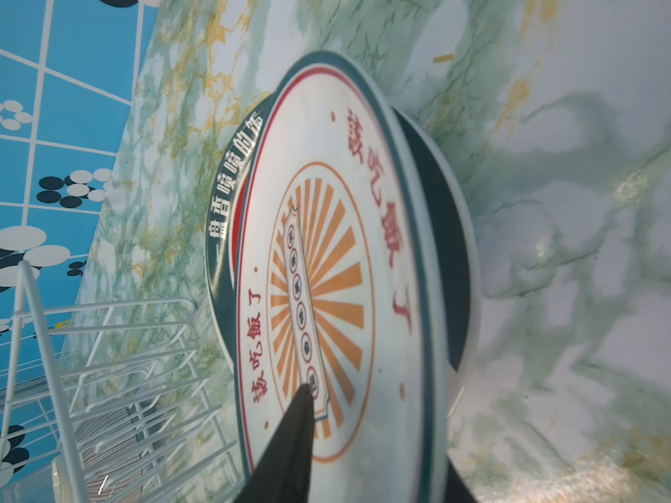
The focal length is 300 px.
1. Ignoring left-right and up-down, how far ahead of the fingers along the gripper's pointing direction is the top plate @ x=316, y=266?
A. 2.7 cm
B. 4.8 cm
B
2. is the top plate @ x=316, y=266 on the gripper's right side
A. Yes
B. No
B
3. In the gripper frame, how far must I translate up or down so I'm aligned with the top plate @ x=316, y=266?
1.5 cm up
